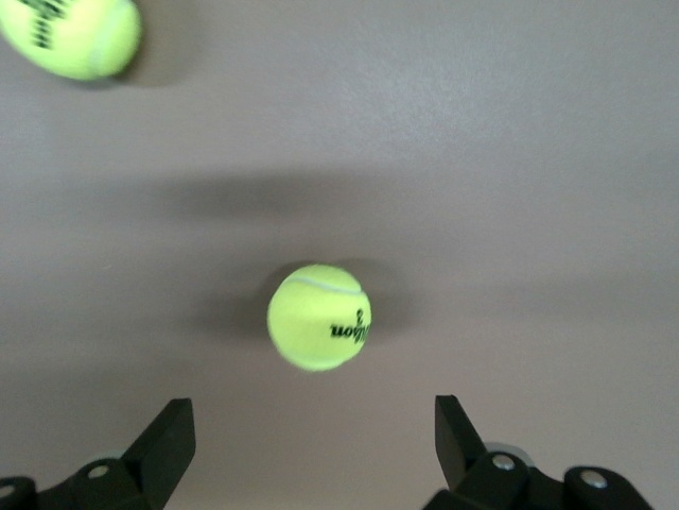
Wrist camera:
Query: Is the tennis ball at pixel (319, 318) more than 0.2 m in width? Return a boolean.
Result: false
